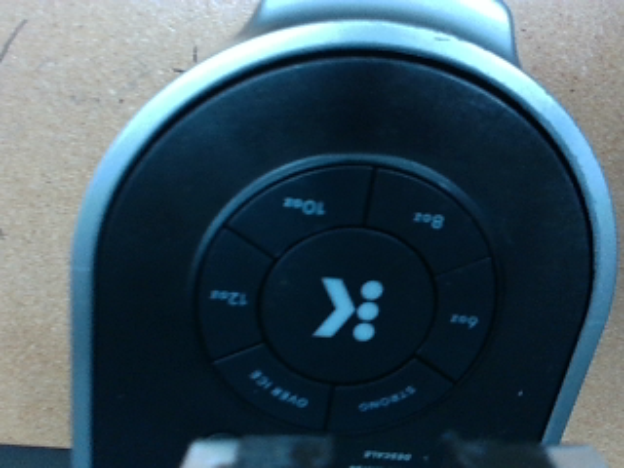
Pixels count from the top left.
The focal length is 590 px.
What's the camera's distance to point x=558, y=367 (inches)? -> About 5.5 inches.
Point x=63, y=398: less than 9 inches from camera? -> No.
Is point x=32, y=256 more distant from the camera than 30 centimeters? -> Yes.
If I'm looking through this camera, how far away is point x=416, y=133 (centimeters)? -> About 11.8 centimeters.
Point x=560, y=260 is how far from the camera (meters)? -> About 0.130 meters.
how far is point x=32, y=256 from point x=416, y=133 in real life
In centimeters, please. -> About 41.5 centimeters.
